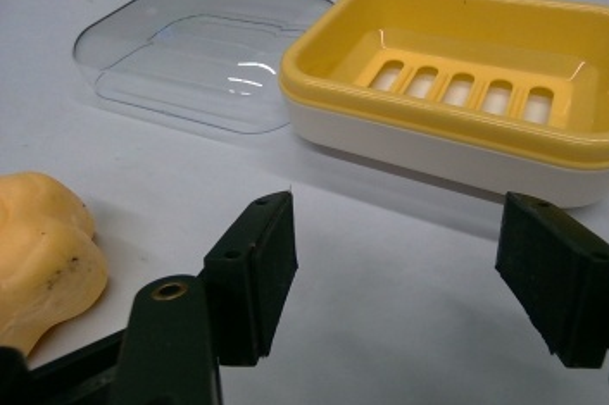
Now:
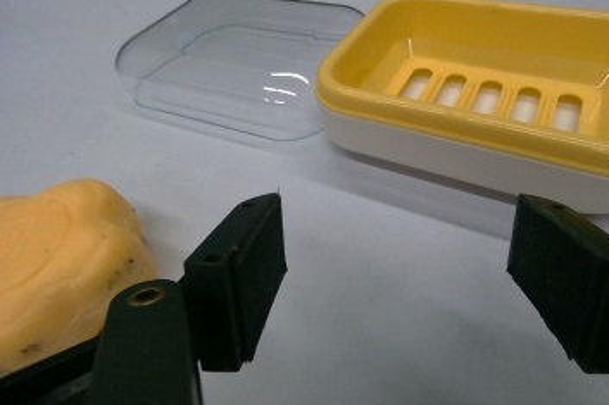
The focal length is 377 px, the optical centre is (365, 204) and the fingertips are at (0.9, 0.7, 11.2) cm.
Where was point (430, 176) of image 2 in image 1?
[399, 170]
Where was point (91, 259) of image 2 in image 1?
[27, 257]
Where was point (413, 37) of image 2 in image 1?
[384, 27]
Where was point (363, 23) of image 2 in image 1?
[331, 12]
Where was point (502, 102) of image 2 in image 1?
[474, 94]
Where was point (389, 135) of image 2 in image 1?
[355, 127]
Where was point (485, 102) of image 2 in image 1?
[456, 94]
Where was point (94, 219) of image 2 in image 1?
[33, 215]
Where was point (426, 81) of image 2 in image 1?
[397, 73]
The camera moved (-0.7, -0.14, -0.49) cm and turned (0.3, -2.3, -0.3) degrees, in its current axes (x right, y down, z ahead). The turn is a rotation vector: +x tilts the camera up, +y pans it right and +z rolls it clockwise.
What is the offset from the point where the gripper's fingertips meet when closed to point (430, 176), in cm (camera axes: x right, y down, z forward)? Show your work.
In image 1: (399, 170)
Lens distortion: small
With the camera's turn undone = (399, 170) rotated by (-0.3, 2.3, 0.3) degrees = (414, 172)
Shift in x = 414 - 430 = -16 px
Pixels from centre = 414 - 365 = 49 px
Depth = (focal length × move right - pixels from centre × move ahead) / shift = (377 × (-0.7) - 49 × (-0.49)) / (-16) = (-263.9 - (-24.01)) / (-16) = -239.89 / (-16) = 15.0 cm
Right of the camera = (x - centre x) × depth / focal length = (430 - 365) × 15.0 / 377 = 2.6 cm
Down from the camera = (y - centre y) × depth / focal length = (176 - 204) × 15.0 / 377 = -1.1 cm
From the fingertips = (right, down, depth) - fingertips = (2.6, -1.1, 15.0) - (0.9, 0.7, 11.2) = (1.7, -1.8, 3.8) cm
Would the fingertips close on that exact spot? no
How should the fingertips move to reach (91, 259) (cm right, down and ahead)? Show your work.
In image 1: (27, 257)
Lens distortion: small
With the camera's turn undone = (27, 257) rotated by (-0.3, 2.3, 0.3) degrees = (53, 256)
Shift in x = 53 - 91 = -38 px
Pixels from centre = 53 - 365 = -312 px
Depth = (focal length × move right - pixels from centre × move ahead) / shift = (377 × (-0.7) - (-312) × (-0.49)) / (-38) = (-263.9 - 152.88) / (-38) = -416.78 / (-38) = 11.0 cm
Right of the camera = (x - centre x) × depth / focal length = (91 - 365) × 11.0 / 377 = -8.0 cm
Down from the camera = (y - centre y) × depth / focal length = (259 - 204) × 11.0 / 377 = 1.6 cm
From the fingertips = (right, down, depth) - fingertips = (-8.0, 1.6, 11.0) - (0.9, 0.7, 11.2) = (-8.9, 0.9, -0.2) cm
Would the fingertips close on that exact spot? no
